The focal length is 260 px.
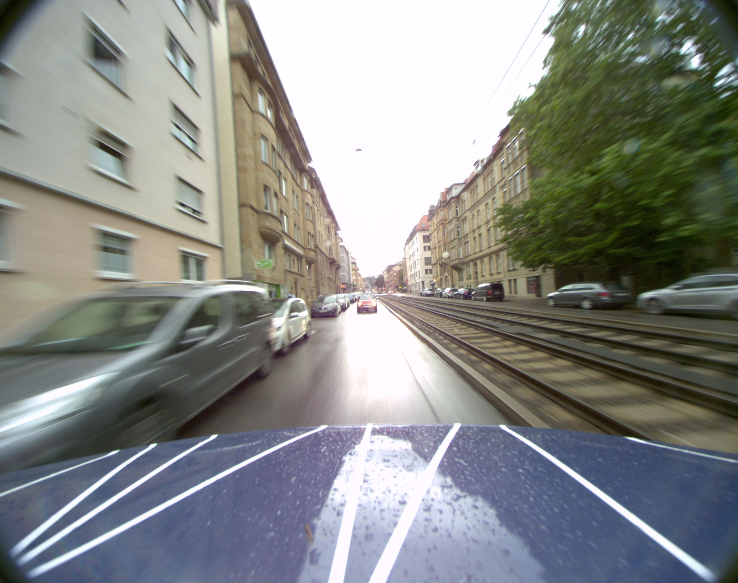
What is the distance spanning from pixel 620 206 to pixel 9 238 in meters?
21.0

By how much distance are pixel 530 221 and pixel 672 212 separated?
1028cm

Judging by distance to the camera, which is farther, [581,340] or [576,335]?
[576,335]

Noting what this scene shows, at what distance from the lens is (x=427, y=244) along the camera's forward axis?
7879 cm

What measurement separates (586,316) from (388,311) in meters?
11.4

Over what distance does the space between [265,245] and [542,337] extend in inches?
656

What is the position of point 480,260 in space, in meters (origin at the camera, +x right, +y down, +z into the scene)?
(15.95, -4.93, 37.70)

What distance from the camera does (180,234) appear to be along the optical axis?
9.45 m

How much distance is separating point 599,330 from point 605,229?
10.5m

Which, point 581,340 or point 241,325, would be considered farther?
point 581,340

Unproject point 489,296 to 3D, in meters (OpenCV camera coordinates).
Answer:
(11.50, 0.23, 25.00)

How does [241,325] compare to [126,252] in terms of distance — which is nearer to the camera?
[241,325]

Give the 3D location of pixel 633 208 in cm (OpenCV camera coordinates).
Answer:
(1334, -436, 1314)

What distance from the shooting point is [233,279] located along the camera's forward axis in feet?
49.2

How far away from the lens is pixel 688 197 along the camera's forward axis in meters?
10.7

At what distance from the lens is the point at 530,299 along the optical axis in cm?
2341

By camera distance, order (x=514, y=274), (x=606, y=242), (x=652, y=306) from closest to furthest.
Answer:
1. (x=652, y=306)
2. (x=606, y=242)
3. (x=514, y=274)

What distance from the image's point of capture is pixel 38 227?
213 inches

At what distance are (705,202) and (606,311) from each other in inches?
209

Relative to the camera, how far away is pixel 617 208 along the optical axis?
1283cm

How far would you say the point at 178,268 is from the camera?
30.7ft

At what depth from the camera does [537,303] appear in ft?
66.8

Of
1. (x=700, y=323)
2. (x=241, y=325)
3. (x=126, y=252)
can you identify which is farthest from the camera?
(x=700, y=323)
